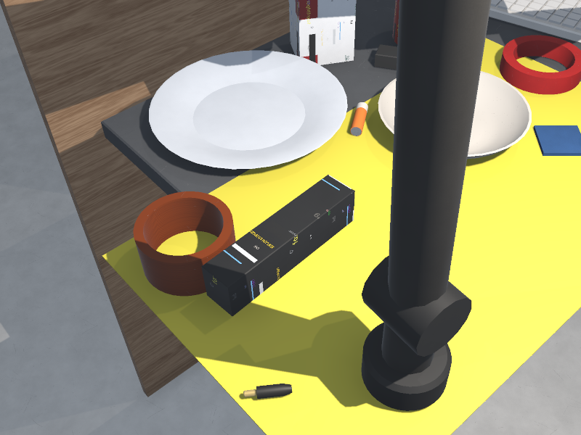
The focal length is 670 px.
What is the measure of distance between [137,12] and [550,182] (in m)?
0.647

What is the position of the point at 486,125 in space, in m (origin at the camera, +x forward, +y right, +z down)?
(0.793, 0.233, -0.110)

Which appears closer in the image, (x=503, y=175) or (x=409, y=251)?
(x=409, y=251)

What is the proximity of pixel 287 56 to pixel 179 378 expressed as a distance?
0.995 meters

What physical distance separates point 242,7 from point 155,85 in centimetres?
20.2

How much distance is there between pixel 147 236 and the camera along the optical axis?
2.124 feet

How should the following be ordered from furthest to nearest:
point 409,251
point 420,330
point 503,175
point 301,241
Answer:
point 503,175
point 301,241
point 420,330
point 409,251

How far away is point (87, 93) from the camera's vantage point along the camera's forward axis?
102.7 cm

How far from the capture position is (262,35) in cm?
120.5

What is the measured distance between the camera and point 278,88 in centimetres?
86.0

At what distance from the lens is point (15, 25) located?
89.5 cm

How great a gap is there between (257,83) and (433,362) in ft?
1.549

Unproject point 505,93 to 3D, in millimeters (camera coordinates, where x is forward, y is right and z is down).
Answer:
(803, 258, -150)

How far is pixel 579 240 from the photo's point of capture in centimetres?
66.6

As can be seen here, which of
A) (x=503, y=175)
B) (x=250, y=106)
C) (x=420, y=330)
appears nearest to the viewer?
(x=420, y=330)

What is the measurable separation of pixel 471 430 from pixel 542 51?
0.938 metres

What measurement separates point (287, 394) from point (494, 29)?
650 millimetres

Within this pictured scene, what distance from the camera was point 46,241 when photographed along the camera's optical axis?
6.443 feet

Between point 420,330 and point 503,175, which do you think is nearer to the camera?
point 420,330

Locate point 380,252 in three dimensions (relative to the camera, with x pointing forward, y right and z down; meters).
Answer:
(0.663, 0.089, 0.035)

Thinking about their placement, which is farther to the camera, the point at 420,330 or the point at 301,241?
the point at 301,241

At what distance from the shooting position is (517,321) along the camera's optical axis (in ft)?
1.969

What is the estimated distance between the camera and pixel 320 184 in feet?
2.202
